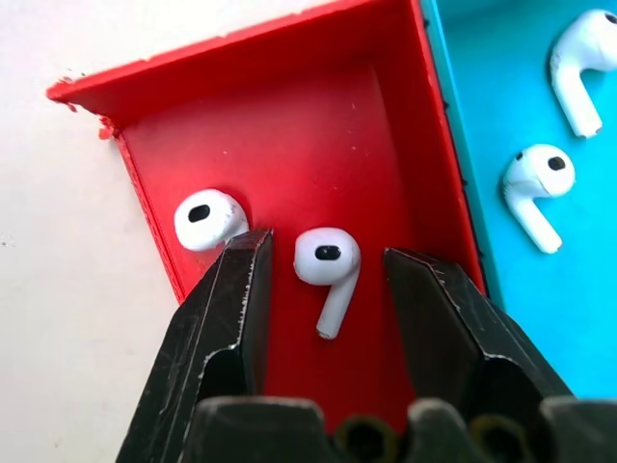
Is the shallow red plastic tray near (290, 126) nearer to the point the photo was taken from than point (228, 36)? Return a boolean.
=> false
Work out how far point (327, 95) is from the camera's viewpoint. A rough figure will do. Spell it out.
=> ten centimetres
Please tell me the depth of point (46, 426) as seen from the camera. A rough figure will do. Spell it out.
=> eleven centimetres
If I'm looking through this camera, how far away is point (440, 305)? A rough figure will do. Spell it out.
=> seven centimetres
What is the direct line distance between the shallow red plastic tray near (290, 126) and point (228, 36)? A rough figure will do. Spell it out.
=> three centimetres
What is the distance between the camera and point (259, 152)? A rough figure will do. Spell it out.
=> ten centimetres
